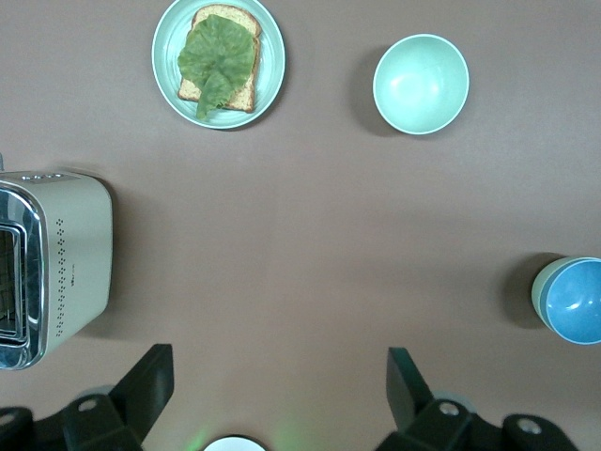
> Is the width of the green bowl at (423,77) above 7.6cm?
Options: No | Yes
Yes
